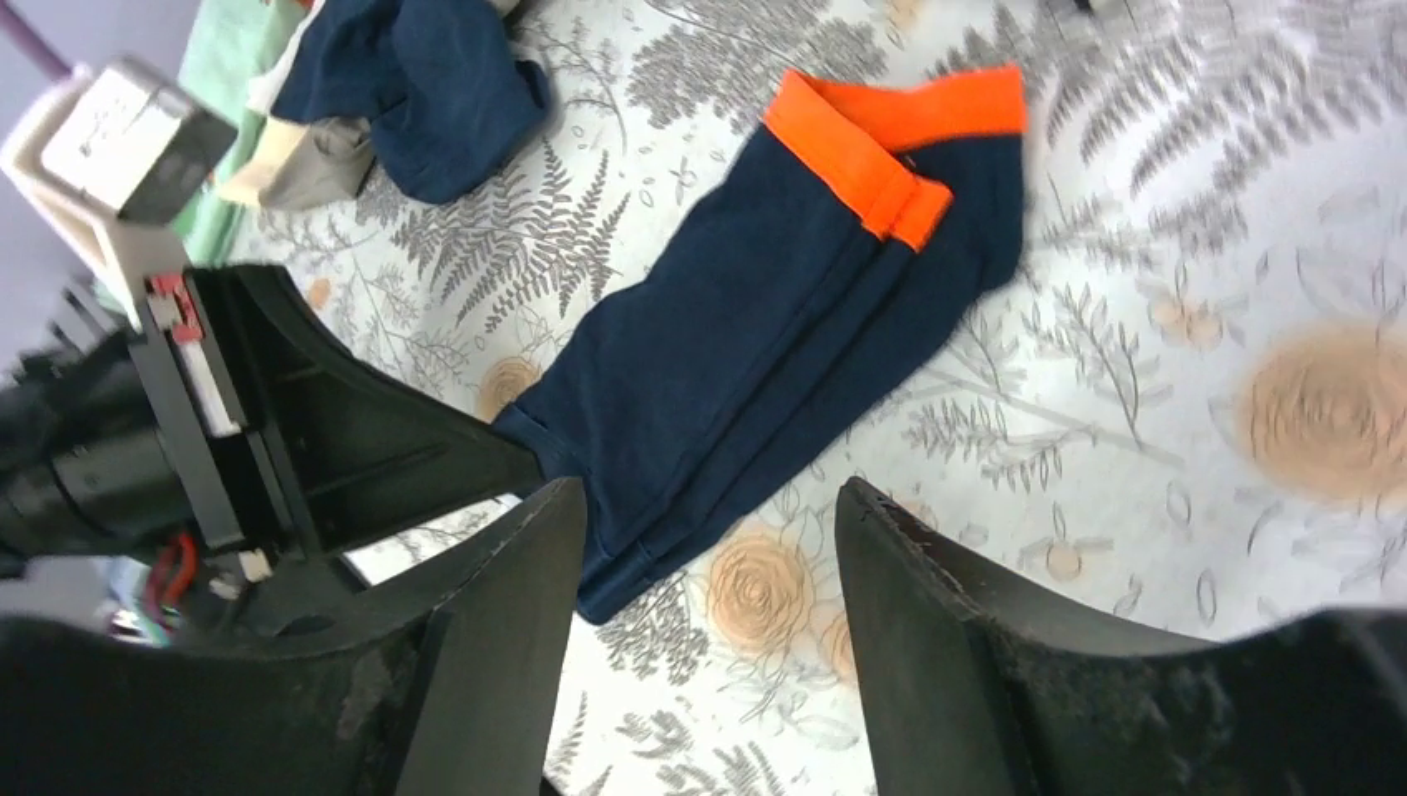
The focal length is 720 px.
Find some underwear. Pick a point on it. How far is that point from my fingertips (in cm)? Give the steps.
Where the fingertips would meet: pixel (706, 494), depth: about 14.9 cm
Underwear: pixel (828, 264), depth: about 23.3 cm
Forward = object depth - fingertip depth = 23.3 - 14.9 = 8.4 cm
Right of the fingertips: about 3.9 cm
Down from the fingertips: about -6.4 cm
Total distance = sqrt(forward^2 + right^2 + down^2) = sqrt(8.4^2 + 3.9^2 + (-6.4)^2) = 11.3 cm
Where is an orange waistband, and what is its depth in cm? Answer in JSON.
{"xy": [842, 123], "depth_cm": 23.1}
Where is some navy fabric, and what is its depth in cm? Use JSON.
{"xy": [402, 65], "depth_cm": 37.3}
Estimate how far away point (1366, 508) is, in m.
0.18
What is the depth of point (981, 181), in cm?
22.8
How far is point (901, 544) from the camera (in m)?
0.10
